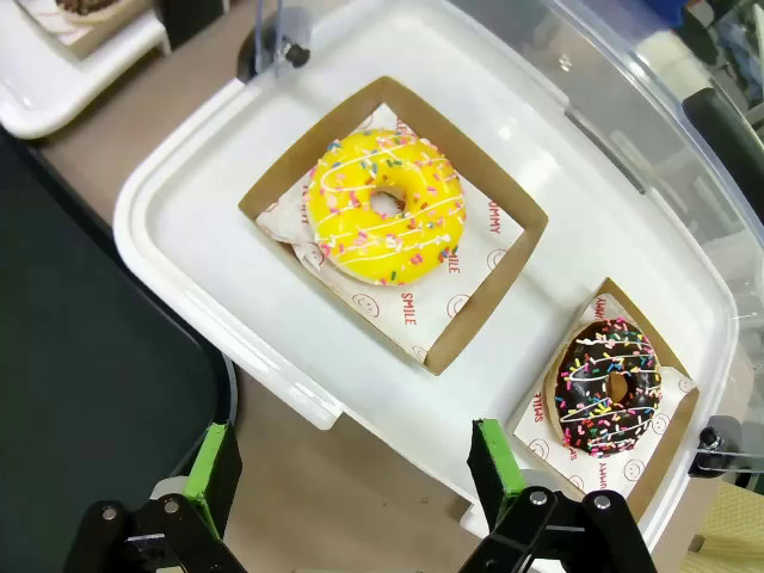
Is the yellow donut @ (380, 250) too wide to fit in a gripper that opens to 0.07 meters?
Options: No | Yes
Yes

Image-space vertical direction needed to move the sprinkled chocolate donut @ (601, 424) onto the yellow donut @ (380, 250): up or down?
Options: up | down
up

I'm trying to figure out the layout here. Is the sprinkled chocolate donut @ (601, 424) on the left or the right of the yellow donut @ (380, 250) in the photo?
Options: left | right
right

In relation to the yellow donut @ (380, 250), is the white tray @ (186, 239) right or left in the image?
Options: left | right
left

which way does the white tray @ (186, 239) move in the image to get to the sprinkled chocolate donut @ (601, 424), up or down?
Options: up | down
down

